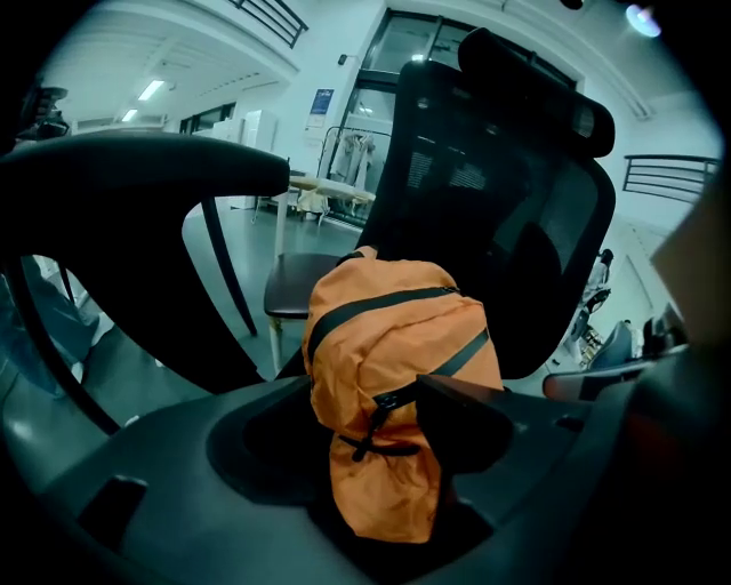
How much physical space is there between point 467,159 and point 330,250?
1.844m

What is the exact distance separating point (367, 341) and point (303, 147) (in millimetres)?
3292

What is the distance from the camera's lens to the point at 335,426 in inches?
4.77

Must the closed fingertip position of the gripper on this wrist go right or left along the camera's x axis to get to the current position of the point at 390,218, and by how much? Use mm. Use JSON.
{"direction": "right", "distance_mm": 31}

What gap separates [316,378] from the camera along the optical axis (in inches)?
5.22

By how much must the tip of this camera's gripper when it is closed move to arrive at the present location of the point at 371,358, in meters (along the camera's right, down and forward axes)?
(-0.002, -0.008, 0.006)

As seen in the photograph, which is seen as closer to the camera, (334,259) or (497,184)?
(497,184)

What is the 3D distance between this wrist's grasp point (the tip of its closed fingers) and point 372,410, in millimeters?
31

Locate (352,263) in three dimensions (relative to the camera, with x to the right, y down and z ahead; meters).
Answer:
(-0.010, -0.028, 0.159)

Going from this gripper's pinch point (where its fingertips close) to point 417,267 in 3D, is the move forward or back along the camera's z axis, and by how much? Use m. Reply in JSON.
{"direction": "forward", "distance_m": 0.090}

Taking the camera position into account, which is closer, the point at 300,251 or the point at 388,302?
the point at 388,302

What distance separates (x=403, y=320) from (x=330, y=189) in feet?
2.014

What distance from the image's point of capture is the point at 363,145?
194.5 cm

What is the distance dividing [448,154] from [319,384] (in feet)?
1.106

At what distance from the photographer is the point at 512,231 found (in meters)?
0.217

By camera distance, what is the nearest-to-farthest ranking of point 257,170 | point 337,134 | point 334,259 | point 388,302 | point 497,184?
point 257,170 → point 388,302 → point 497,184 → point 334,259 → point 337,134

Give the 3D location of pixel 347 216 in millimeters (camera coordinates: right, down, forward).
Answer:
(-269, -1332, 2840)

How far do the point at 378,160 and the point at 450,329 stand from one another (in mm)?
2802

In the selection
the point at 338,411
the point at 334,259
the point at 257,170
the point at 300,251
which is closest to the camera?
the point at 257,170

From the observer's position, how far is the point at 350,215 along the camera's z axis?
2828mm

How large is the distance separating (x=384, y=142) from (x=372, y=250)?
2.785 metres

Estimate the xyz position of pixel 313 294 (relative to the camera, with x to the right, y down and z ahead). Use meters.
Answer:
(-0.044, 0.001, 0.151)

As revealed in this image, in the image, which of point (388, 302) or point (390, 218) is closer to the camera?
point (388, 302)

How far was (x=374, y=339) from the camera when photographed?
0.119 metres

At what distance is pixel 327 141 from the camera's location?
6.880 feet

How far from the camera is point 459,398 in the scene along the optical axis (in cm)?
5.5

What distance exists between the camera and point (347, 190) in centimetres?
59.6
